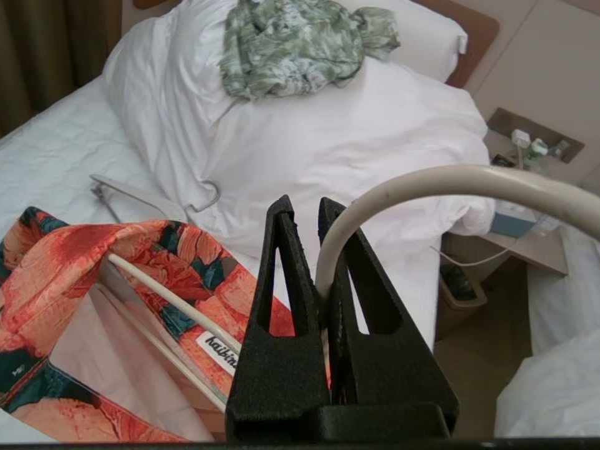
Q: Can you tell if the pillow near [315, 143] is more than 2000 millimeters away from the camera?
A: no
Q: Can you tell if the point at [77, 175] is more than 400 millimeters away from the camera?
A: yes
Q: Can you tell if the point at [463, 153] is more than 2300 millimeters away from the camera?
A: no
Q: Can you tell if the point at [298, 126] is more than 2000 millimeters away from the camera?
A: no
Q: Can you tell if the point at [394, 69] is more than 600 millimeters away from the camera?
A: yes
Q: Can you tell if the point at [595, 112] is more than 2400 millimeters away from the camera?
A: no
